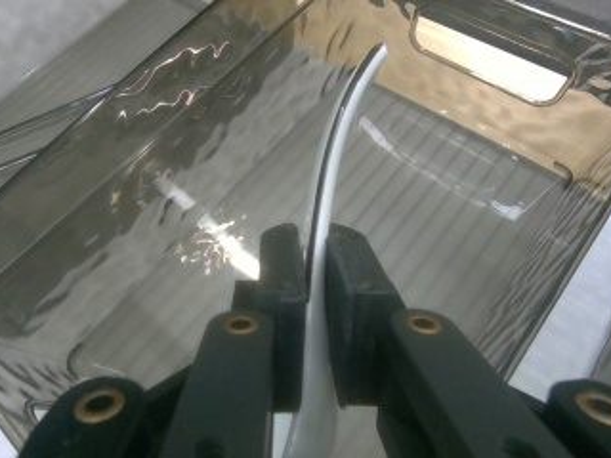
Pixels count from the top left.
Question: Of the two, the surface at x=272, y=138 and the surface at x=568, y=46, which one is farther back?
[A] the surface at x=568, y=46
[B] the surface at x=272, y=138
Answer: B

